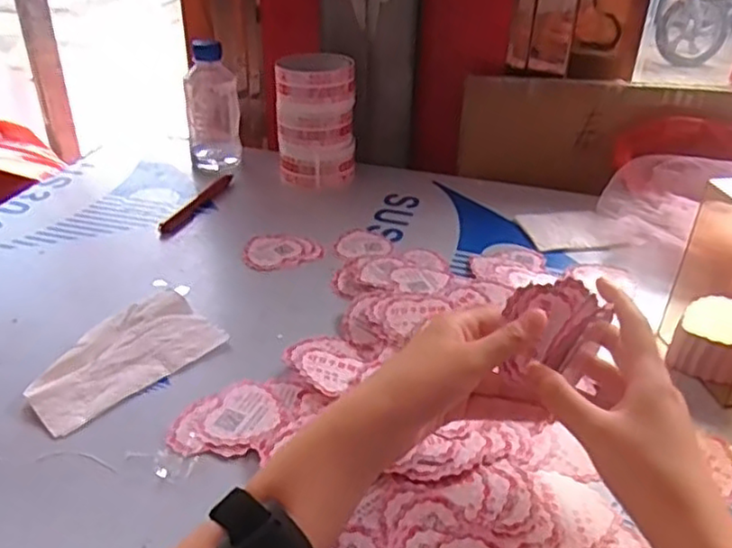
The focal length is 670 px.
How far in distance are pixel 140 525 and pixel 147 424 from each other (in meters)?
0.078

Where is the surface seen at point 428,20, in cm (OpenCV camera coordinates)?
(7.2, -29.0, 76.3)

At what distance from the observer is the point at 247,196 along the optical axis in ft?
2.523

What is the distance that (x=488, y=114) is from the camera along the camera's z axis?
79.4cm

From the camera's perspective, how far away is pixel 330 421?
343mm

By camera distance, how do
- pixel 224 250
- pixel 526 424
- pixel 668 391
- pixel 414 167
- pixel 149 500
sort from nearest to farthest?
1. pixel 668 391
2. pixel 149 500
3. pixel 526 424
4. pixel 224 250
5. pixel 414 167

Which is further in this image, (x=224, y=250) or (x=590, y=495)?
(x=224, y=250)

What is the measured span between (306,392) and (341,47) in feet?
1.564

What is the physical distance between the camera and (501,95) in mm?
783

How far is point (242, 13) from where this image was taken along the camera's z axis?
2.917 ft

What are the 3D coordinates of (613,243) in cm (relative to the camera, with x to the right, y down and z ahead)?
(25.2, -3.1, 68.1)

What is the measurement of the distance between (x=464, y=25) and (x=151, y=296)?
46.9 centimetres

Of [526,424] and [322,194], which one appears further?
[322,194]

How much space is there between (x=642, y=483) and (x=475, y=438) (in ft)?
0.432

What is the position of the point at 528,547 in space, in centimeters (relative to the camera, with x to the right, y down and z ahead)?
(9.3, 15.6, 38.1)

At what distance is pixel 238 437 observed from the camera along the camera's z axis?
440 millimetres

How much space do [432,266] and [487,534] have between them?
0.939 ft

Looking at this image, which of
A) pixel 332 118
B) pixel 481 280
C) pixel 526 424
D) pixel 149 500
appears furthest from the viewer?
pixel 332 118

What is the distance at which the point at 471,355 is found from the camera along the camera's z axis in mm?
371

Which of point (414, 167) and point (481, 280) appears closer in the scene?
point (481, 280)

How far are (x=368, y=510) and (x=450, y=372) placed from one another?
101 mm

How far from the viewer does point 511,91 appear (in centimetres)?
77.9

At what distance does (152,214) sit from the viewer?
71.3 centimetres
